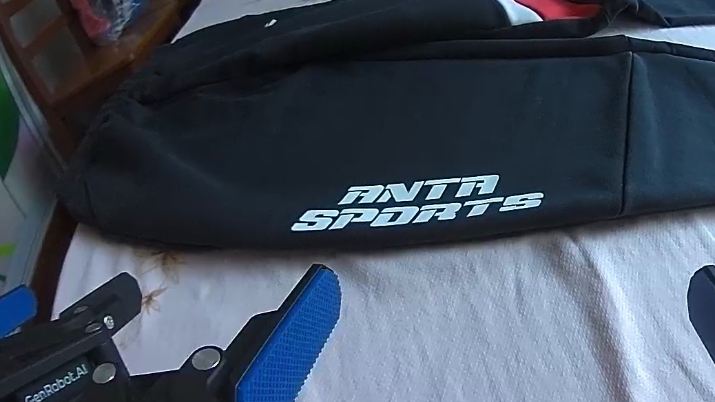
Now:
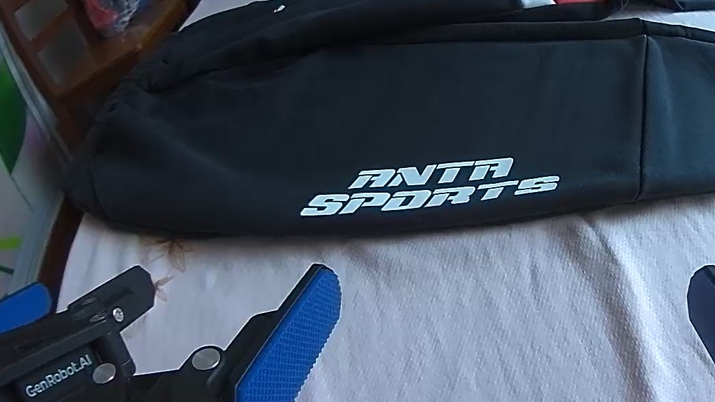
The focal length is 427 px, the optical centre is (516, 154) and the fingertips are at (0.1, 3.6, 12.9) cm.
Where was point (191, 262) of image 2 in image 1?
[184, 274]
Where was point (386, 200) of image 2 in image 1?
[375, 216]
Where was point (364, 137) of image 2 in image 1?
[352, 152]
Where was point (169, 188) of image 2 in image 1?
[162, 200]
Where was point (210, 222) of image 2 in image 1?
[202, 234]
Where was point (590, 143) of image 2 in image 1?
[574, 160]
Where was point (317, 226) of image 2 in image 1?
[307, 241]
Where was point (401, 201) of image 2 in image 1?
[389, 217]
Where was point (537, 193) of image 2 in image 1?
[522, 210]
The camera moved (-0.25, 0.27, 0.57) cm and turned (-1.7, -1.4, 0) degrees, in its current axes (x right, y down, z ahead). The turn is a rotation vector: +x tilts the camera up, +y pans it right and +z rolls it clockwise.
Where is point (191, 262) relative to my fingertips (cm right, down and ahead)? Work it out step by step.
In image 1: (184, 274)
Lens distortion: too large to triangulate
Estimated depth ≈ 19.9 cm
Right of the camera ≈ -20.0 cm
Down from the camera ≈ 6.7 cm
Offset = (right, down, depth) − fingertips = (-20.0, 6.7, 19.9) − (0.1, 3.6, 12.9) = (-20.1, 3.1, 7.0) cm
If I closed now, would that point be between the fingertips? no
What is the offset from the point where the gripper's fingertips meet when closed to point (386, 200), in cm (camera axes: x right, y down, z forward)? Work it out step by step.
In image 1: (375, 216)
Lens distortion: small
Corrected for the turn = (375, 216) rotated by (1.7, 1.4, 0) degrees = (387, 203)
Shift in y = 203 − 200 = 3 px, too small to triangulate
Estimated depth ≈ 22.2 cm
Right of the camera ≈ -7.0 cm
Down from the camera ≈ 2.5 cm
Offset = (right, down, depth) − fingertips = (-7.0, 2.5, 22.2) − (0.1, 3.6, 12.9) = (-7.1, -1.1, 9.3) cm
If I closed now, would that point be between the fingertips? no
